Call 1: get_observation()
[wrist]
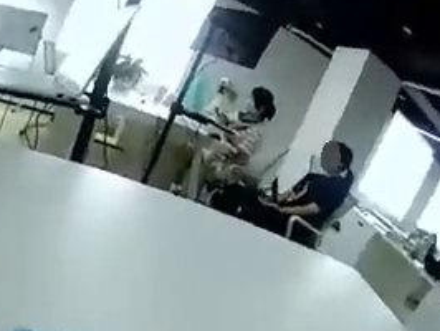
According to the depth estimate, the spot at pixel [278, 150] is 2.8 meters from the camera.
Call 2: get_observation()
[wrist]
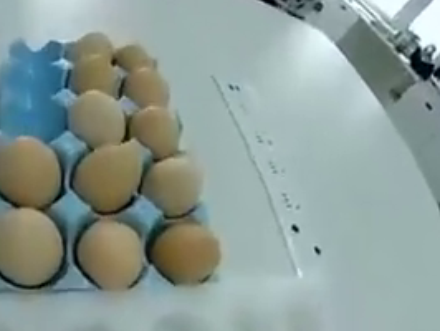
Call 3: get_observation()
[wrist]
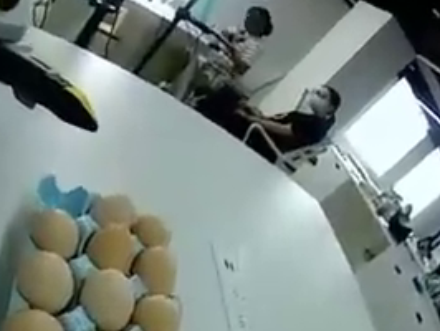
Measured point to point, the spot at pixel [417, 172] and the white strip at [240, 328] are 6.8 meters apart.
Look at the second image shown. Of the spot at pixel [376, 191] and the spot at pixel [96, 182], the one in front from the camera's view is the spot at pixel [96, 182].
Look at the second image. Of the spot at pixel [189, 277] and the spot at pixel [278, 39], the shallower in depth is the spot at pixel [189, 277].
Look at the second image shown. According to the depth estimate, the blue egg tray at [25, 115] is 0.2 meters from the camera.
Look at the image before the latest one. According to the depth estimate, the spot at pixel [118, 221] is 0.2 meters from the camera.
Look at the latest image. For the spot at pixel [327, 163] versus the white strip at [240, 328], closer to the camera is the white strip at [240, 328].
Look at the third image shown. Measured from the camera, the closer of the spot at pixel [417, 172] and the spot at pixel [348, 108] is the spot at pixel [348, 108].
